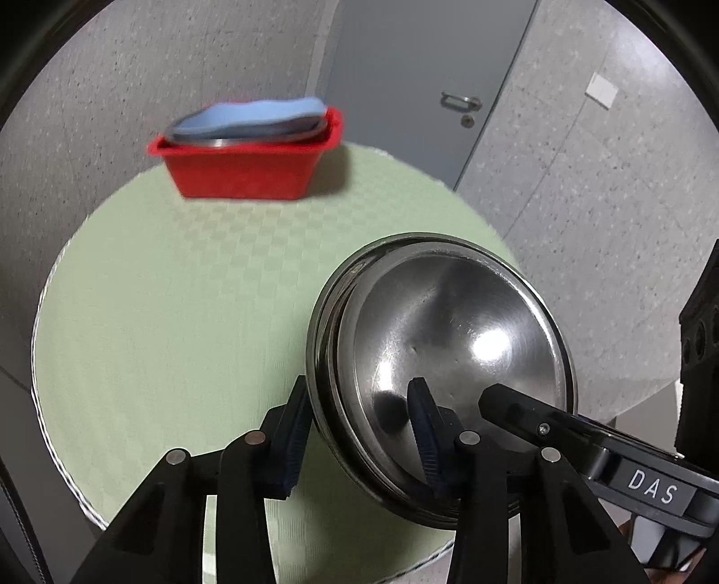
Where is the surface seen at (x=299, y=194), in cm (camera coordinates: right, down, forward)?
(-7.8, -14.1, 32.4)

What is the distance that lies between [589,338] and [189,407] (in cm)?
110.2

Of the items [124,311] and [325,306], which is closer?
[325,306]

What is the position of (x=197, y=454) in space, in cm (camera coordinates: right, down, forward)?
(-12.3, 10.9, 16.2)

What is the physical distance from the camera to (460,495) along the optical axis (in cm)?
6.1

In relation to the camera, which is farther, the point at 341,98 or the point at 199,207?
the point at 341,98

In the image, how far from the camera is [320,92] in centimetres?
105.9

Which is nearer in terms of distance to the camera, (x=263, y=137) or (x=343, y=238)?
(x=263, y=137)

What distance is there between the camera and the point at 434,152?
915 mm

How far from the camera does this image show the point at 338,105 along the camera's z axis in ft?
3.533

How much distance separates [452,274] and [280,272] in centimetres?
17.2

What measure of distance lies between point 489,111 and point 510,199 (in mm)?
307

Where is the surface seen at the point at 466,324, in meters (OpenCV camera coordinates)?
(0.065, 0.010, 0.165)

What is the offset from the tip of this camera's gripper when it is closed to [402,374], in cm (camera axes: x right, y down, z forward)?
(2.2, 0.0, 1.2)

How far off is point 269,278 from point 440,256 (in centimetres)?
17.0

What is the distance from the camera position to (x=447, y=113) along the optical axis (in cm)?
78.0

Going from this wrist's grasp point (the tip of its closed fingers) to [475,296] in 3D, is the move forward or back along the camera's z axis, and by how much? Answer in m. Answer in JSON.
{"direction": "forward", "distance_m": 0.037}

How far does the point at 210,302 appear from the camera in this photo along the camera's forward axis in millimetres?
233

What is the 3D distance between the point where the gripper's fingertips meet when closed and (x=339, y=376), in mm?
25

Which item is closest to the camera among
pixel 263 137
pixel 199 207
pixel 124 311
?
pixel 124 311

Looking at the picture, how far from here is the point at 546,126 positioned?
1.761 ft

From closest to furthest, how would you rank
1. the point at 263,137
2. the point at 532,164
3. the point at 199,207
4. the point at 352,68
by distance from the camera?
the point at 263,137 < the point at 199,207 < the point at 532,164 < the point at 352,68

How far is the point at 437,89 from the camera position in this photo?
742 millimetres

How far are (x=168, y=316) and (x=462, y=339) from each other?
0.245m

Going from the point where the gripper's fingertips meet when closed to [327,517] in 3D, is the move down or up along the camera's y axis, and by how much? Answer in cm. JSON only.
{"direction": "down", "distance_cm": 11.4}

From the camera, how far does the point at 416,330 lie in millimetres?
154

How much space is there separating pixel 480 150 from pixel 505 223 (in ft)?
0.849
